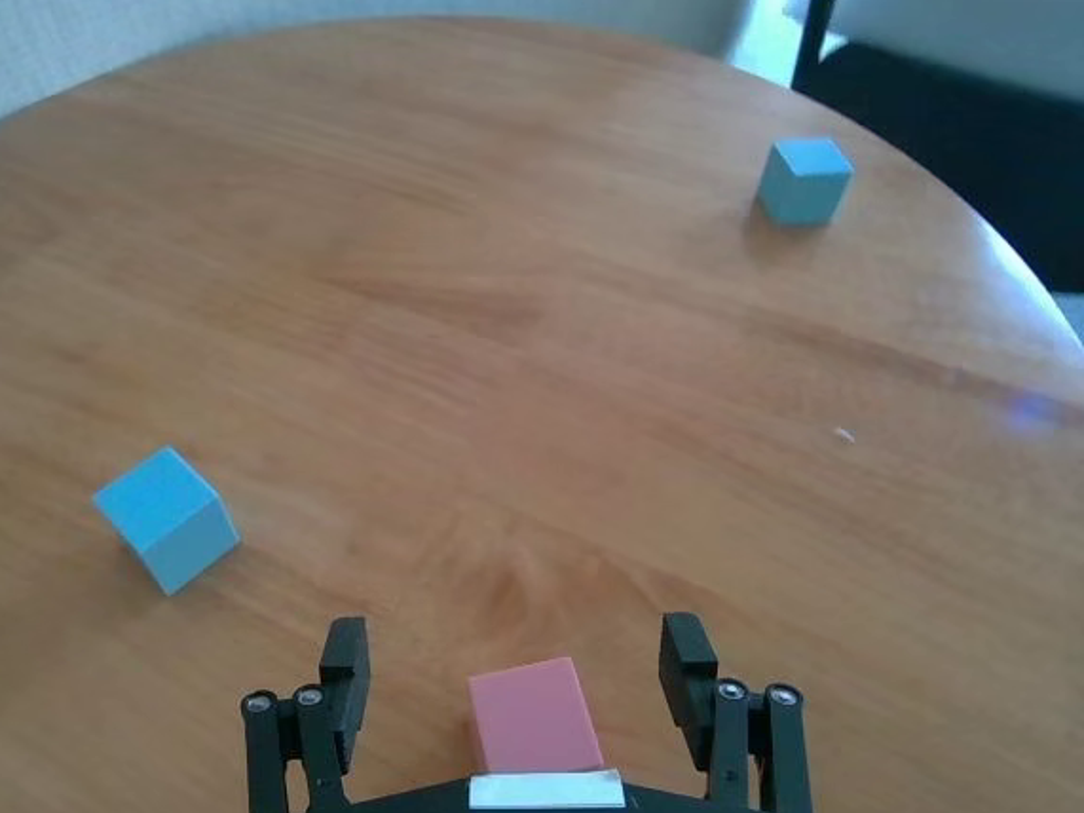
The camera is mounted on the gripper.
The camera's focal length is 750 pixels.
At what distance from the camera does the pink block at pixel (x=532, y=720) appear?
Approx. 198 mm
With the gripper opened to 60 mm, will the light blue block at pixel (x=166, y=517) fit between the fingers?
Yes
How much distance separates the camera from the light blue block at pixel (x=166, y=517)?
Approx. 237 mm
